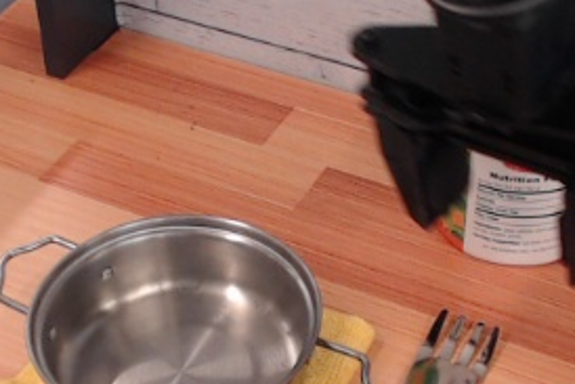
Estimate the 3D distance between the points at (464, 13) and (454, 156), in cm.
9.8
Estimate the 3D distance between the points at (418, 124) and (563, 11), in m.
0.060
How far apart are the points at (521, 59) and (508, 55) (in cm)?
0.4
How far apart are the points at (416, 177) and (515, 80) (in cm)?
6.4
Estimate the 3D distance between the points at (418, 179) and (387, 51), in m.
0.043
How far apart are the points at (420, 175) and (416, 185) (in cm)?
0.5
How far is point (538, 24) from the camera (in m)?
0.331
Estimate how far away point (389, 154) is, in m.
0.397
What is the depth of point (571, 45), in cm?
35.6
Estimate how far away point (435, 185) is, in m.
0.410
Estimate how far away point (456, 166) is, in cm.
41.9
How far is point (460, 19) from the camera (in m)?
0.336
